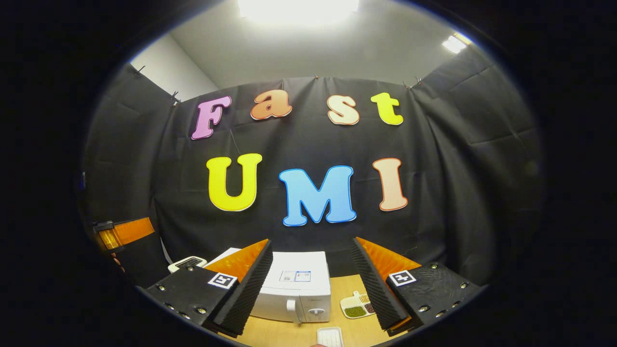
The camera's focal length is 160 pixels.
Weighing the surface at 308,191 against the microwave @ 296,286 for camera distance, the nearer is the microwave @ 296,286.
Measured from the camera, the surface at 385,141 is 73.8 cm away.
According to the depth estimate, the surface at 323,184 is 70.8 cm from the camera.
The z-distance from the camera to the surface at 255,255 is 11.3 cm.
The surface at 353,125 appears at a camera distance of 75.3 cm.
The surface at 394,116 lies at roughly 76.1 cm from the camera.
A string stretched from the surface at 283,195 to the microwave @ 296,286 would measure 46.0 cm.
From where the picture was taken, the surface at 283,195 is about 69.5 cm away.
